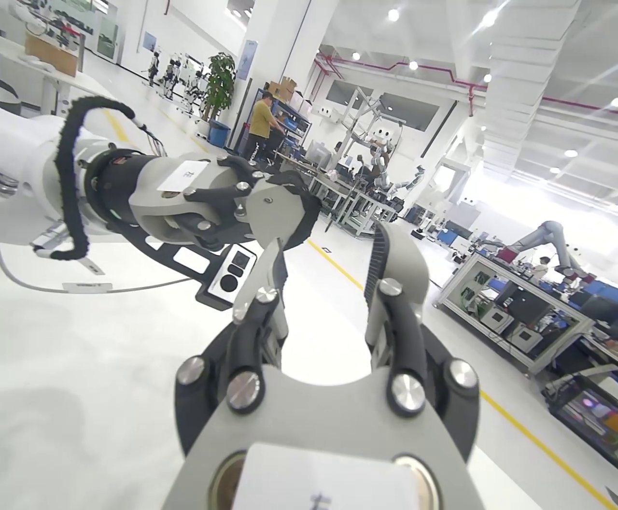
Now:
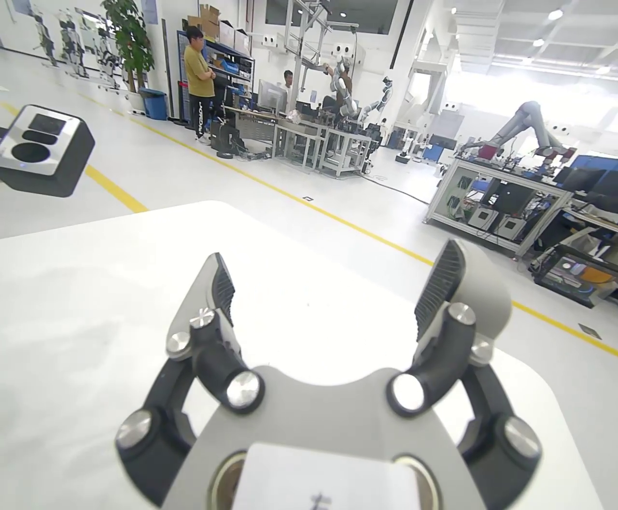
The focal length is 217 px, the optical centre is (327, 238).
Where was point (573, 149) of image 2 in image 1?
[593, 276]
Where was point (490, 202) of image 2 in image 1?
[505, 304]
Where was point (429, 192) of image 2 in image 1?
[442, 276]
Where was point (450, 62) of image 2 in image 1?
[474, 165]
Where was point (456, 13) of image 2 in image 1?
[485, 130]
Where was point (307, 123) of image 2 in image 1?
[342, 183]
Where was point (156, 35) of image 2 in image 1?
[240, 87]
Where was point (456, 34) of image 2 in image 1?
[482, 145]
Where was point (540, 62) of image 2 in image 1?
[556, 186]
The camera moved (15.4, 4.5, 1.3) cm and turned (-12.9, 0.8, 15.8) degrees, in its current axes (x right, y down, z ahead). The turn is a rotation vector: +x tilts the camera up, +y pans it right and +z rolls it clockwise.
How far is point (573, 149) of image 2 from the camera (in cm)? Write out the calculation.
In image 1: (593, 276)
Lens distortion: small
Corrected for the turn = (593, 276) rotated by (12.9, -0.8, -15.8) degrees = (585, 153)
Parallax in x = 585 − 573 = 12 px
Pixels from centre = 585 − 327 = 258 px
Depth = (focal length × move right − pixels from centre × move ahead) ÷ parallax = (217 × 15.4 − 258 × 1.3) ÷ 12 = (3341.8 − 335.4) ÷ 12 = 3006.4 ÷ 12 = 250.5 cm
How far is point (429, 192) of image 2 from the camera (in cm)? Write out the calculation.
In image 1: (442, 276)
Lens distortion: small
Corrected for the turn = (442, 276) rotated by (12.9, -0.8, -15.8) degrees = (438, 195)
Parallax in x = 438 − 429 = 9 px, too small to triangulate
Estimated depth ≈ 472.1 cm
